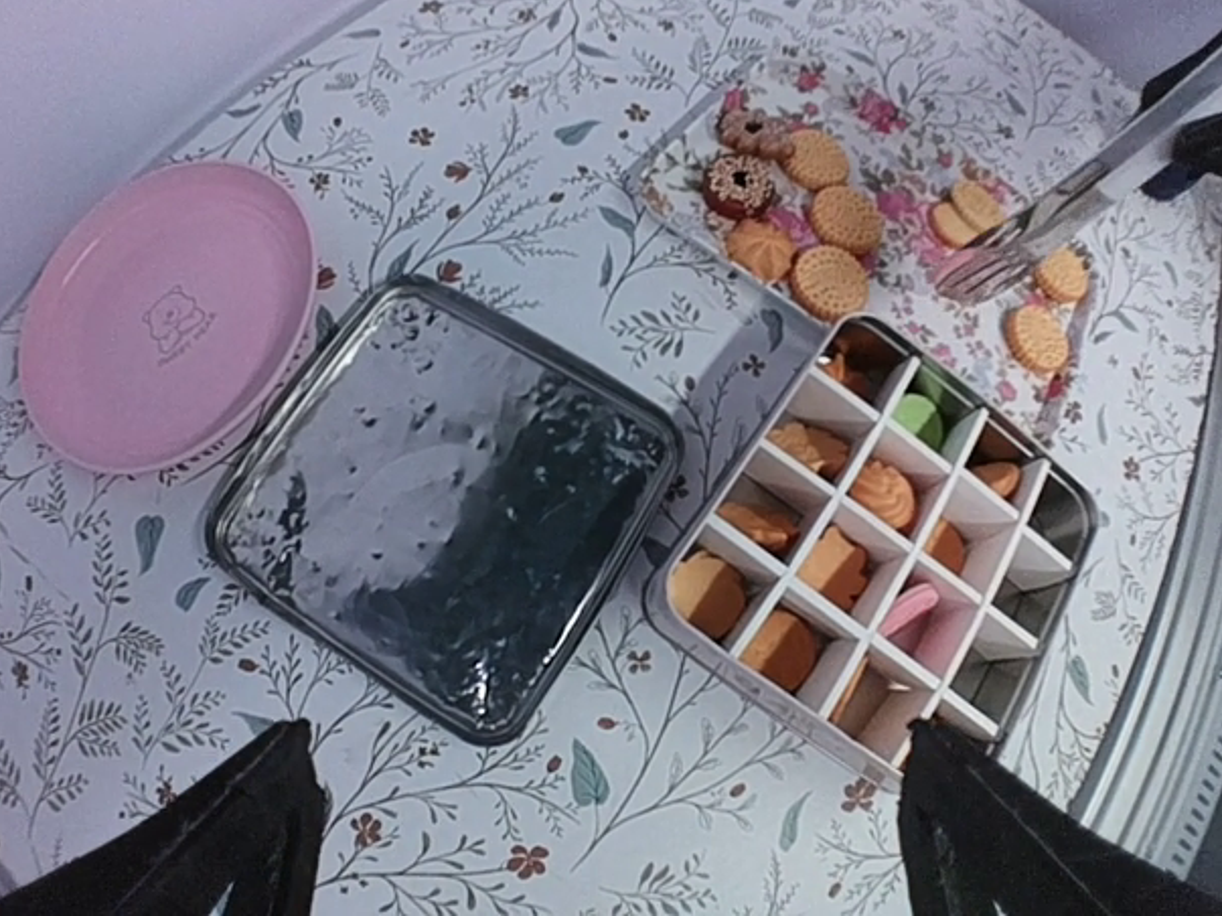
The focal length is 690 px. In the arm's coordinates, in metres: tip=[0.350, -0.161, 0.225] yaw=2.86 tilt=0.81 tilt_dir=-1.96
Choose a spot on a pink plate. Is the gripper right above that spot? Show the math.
Pink plate: pixel (171, 309)
Spot straight below the gripper: (561, 704)
Offset right in the image ≈ -0.232 m
Offset up in the image ≈ 0.200 m
Image right, in the arm's axes = (cos(yaw), sin(yaw)) = (cos(2.86), sin(2.86)) = (-0.961, 0.278)
Image up, in the arm's axes = (-sin(yaw), cos(yaw)) = (-0.278, -0.961)
Move = offset right × image right + offset up × image up = -0.232 × (-0.961, 0.278) + 0.200 × (-0.278, -0.961) = (0.167, -0.257) m
Goal = tip + move = (0.350, -0.161) + (0.167, -0.257) = (0.517, -0.418) m
Length of the move = √(0.167² + (-0.257)²) = 0.306 m
Lined up (within 0.02 m)? 0.306 ≥ 0.02, so no
